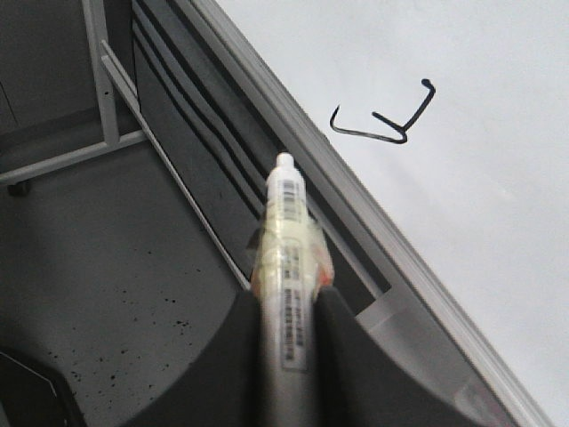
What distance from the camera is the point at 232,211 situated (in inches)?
24.24

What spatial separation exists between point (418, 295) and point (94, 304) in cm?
90.8

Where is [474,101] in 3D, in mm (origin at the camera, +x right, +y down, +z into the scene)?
(122, -67, 288)

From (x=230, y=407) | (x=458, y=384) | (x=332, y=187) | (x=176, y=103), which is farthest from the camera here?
(x=176, y=103)

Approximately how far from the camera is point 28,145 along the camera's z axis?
44.51 inches

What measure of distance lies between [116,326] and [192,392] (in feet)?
3.418

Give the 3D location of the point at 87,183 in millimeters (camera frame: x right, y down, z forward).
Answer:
(-539, -55, 1177)

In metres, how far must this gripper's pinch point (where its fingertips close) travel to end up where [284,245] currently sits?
0.021

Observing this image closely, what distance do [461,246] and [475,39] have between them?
137mm

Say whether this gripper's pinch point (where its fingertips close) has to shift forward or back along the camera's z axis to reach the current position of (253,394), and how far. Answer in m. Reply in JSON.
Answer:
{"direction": "back", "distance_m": 0.030}

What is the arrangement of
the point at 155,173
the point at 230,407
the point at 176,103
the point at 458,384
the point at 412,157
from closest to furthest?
the point at 230,407
the point at 412,157
the point at 458,384
the point at 176,103
the point at 155,173

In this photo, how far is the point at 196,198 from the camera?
2.378 feet

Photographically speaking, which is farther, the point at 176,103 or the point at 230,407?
the point at 176,103

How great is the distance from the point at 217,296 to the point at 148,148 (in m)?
0.493

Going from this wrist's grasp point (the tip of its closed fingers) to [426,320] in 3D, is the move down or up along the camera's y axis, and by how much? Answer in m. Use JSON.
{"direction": "down", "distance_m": 0.055}

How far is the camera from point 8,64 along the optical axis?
919 millimetres

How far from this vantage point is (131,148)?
1255 mm

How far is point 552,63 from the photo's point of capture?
0.857 feet

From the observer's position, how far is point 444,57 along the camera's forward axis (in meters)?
0.297

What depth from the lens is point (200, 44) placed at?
52.1cm

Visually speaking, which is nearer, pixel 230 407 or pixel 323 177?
pixel 230 407

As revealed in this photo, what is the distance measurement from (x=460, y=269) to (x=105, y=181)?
108.8cm

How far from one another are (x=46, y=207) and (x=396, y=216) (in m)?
1.057

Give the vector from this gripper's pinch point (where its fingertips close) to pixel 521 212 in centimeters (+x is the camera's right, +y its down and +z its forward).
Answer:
(14.6, -2.7, 15.9)

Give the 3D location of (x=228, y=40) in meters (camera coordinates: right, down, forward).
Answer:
(-0.055, -0.148, 0.397)

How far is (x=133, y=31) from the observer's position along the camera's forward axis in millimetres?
657

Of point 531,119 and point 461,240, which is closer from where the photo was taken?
point 531,119
